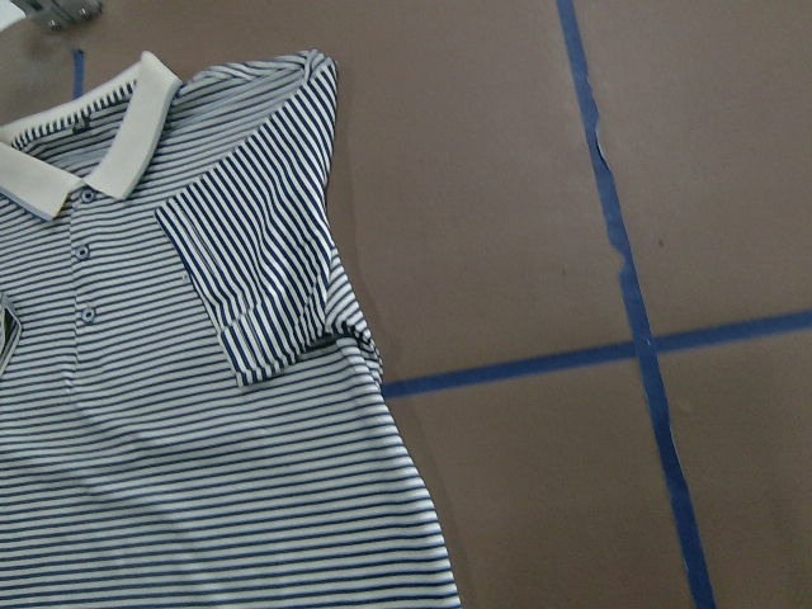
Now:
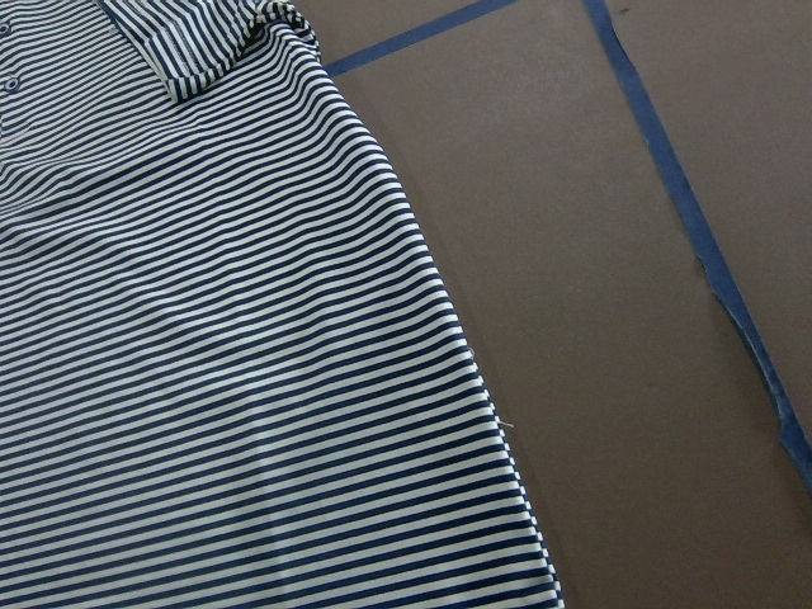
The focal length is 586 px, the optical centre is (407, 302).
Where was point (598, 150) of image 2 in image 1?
[636, 565]
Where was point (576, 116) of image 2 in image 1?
[620, 519]
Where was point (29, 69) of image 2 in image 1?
[106, 299]
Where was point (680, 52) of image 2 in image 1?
[731, 478]
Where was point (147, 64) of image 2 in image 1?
[217, 331]
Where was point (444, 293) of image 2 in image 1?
out of view
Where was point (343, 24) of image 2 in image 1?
[405, 340]
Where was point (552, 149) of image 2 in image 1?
[593, 549]
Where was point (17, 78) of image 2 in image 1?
[93, 306]
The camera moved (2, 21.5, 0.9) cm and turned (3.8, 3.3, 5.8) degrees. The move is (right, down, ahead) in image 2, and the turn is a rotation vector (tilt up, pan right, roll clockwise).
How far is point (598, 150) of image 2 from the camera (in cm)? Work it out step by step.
Same point in image 1: (636, 565)
Lens distortion: small
Without the rotation = (636, 565) rotated by (-3.8, -3.3, -5.8) degrees = (632, 583)
Parallax in y = 583 - 150 = 433 px
Pixels from centre = 583 - 302 = 281 px
Depth = (focal length * move down - pixels from centre * move ahead) / parallax = (586 * 21.5 - 281 * 0.9) / 433 = (12599 - 252.9) / 433 = 12346.1 / 433 = 28.5 cm
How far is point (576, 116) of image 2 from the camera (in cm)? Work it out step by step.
Same point in image 1: (620, 519)
Lens distortion: small
Without the rotation = (620, 519) rotated by (-3.8, -3.3, -5.8) degrees = (610, 538)
Parallax in y = 538 - 116 = 422 px
Pixels from centre = 538 - 302 = 236 px
Depth = (focal length * move down - pixels from centre * move ahead) / parallax = (586 * 21.5 - 236 * 0.9) / 422 = (12599 - 212.4) / 422 = 12386.6 / 422 = 29.4 cm
